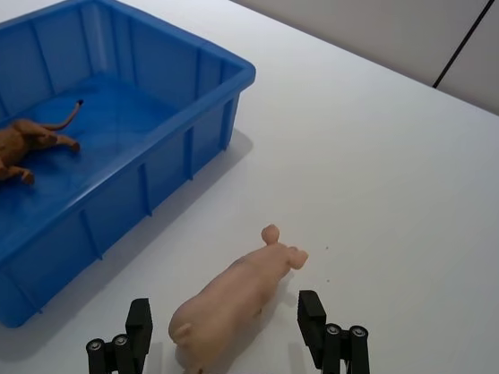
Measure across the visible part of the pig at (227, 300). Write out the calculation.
True span ≈ 8.1 cm
Endpoints: (180, 354), (279, 242)
Apparent span = √((279 - 180)² + (354 - 242)²) = 149 px
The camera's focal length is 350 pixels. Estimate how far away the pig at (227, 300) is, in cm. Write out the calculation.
Depth = focal length × true span / apparent span = 350 × 8.1 / 149 = 19.0 cm
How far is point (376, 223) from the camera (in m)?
0.275
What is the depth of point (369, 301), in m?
0.232
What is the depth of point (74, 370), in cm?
18.8
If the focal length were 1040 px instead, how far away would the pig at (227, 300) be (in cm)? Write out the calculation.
Depth = focal length × true span / apparent span = 1040 × 8.1 / 149 = 56.5 cm
